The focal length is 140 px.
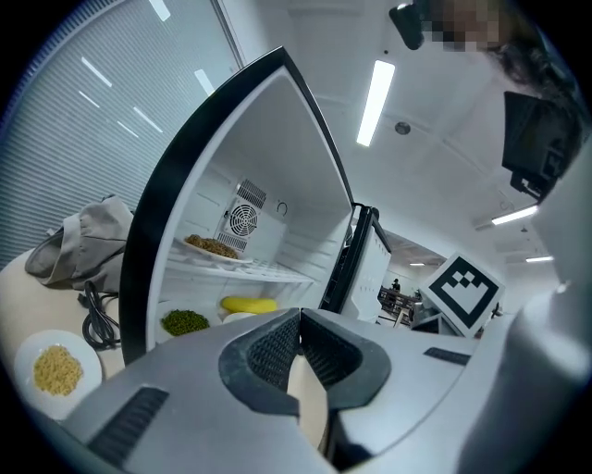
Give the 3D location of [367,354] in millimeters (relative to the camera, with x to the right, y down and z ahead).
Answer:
(32, 53, 49)

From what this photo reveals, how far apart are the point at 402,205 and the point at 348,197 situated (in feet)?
9.39

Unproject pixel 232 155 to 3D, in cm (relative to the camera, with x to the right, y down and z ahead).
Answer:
(-14.6, -18.7, 27.2)

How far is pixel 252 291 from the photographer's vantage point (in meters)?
0.42

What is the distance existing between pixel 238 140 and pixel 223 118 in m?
0.20

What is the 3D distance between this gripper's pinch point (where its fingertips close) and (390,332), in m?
0.07

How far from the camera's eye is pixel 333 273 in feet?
1.24

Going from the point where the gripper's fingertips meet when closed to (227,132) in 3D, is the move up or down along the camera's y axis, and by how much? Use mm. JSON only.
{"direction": "up", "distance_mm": 134}

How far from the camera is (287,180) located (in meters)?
0.35

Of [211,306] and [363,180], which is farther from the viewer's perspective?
[363,180]

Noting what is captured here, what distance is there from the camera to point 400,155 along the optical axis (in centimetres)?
210.1

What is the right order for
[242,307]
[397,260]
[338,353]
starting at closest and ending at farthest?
[338,353], [242,307], [397,260]

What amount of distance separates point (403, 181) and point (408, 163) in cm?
39.4

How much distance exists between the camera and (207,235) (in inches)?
11.11

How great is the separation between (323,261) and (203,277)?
0.32m

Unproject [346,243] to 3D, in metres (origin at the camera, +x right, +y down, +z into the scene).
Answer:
(0.141, 0.015, 0.389)

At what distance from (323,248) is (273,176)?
246 mm

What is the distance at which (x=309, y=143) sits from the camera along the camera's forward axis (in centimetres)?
20.3

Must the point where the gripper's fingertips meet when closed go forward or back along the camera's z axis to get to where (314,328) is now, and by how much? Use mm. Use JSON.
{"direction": "back", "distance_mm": 24}

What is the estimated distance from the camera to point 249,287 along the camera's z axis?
413mm

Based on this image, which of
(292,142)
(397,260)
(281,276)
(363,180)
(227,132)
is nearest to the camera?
(227,132)

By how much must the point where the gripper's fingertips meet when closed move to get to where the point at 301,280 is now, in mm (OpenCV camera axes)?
(1, 50, 215)

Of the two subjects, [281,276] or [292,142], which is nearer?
[292,142]

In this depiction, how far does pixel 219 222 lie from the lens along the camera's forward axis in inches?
11.73

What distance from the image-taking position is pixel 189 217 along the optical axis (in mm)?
239

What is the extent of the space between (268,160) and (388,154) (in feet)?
10.12

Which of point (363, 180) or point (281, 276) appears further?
point (363, 180)
